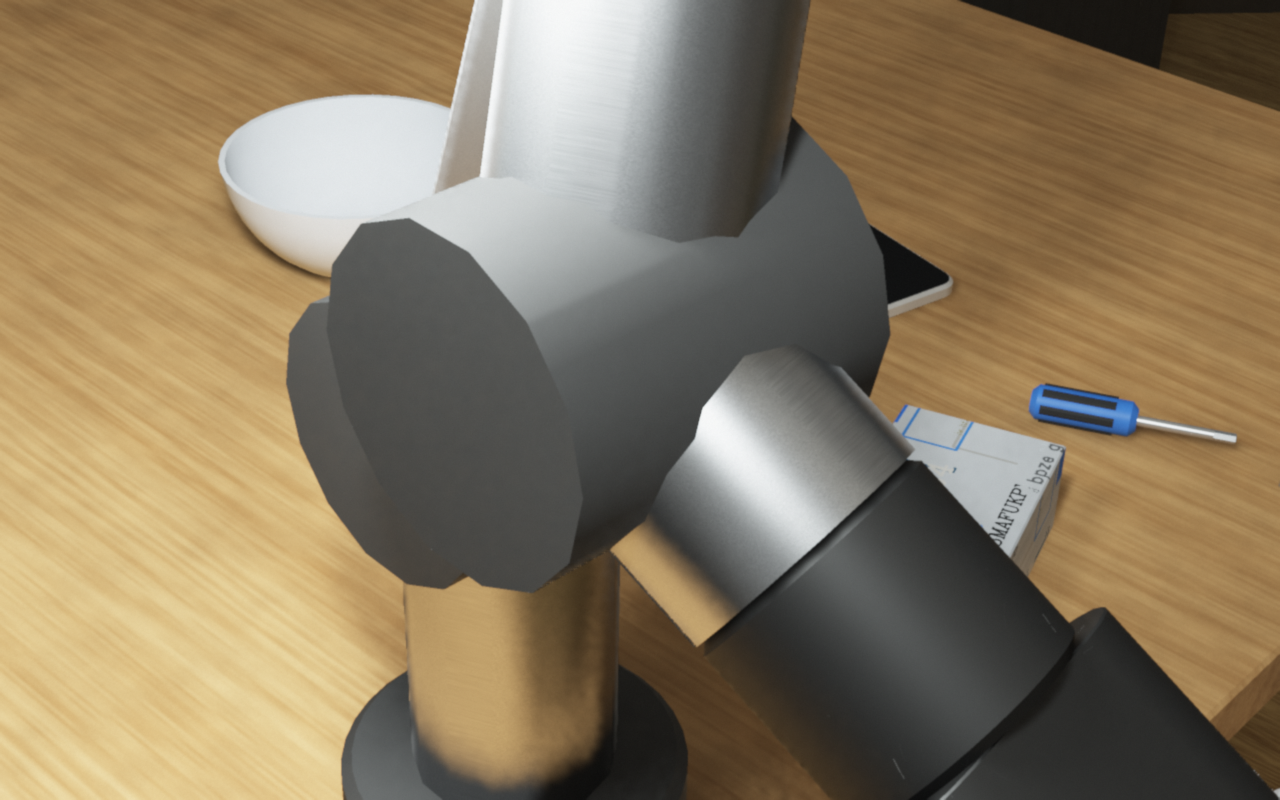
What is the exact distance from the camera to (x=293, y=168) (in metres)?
1.086

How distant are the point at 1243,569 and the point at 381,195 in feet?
1.621

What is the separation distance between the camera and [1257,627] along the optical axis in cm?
82.8

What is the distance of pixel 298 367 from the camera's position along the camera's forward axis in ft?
2.023

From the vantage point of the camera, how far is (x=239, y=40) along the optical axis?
128.6 centimetres

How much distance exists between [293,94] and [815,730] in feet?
2.757

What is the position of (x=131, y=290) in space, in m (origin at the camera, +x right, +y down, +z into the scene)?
(-0.257, -0.055, 1.030)

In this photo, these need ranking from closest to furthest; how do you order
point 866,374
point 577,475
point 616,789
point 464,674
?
point 577,475 → point 866,374 → point 464,674 → point 616,789

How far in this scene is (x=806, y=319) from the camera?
47.2 centimetres

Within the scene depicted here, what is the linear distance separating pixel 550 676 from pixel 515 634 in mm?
22

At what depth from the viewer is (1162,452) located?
3.049ft

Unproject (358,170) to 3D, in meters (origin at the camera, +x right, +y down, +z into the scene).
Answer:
(-0.152, -0.124, 1.100)

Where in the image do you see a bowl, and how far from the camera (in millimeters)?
[330, 170], 1096 millimeters

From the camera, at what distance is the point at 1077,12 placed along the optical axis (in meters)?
2.715

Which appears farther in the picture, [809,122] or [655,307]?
[809,122]

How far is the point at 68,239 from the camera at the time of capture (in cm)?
107.2

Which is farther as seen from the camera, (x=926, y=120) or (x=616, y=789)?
(x=926, y=120)

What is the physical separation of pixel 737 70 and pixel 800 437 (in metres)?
0.083
